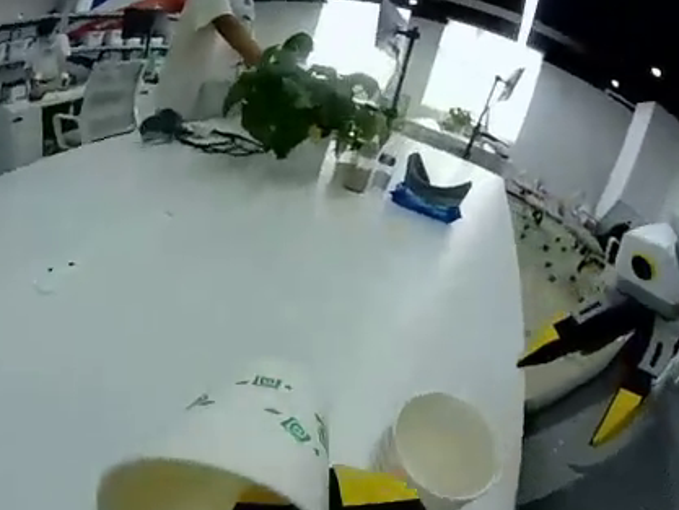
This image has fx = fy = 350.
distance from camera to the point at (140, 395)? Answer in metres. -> Maybe 0.252 meters.
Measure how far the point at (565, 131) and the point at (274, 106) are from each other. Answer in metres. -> My estimate is 5.420 meters.
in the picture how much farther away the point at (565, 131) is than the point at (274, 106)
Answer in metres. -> Estimated 3.609 meters.
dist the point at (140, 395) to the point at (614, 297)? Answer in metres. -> Roughly 0.460 meters.
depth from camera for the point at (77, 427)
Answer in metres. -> Roughly 0.201 meters from the viewpoint.
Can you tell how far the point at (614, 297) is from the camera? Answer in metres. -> 0.259 meters, roughly.
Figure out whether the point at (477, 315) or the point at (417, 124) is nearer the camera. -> Looks like the point at (477, 315).
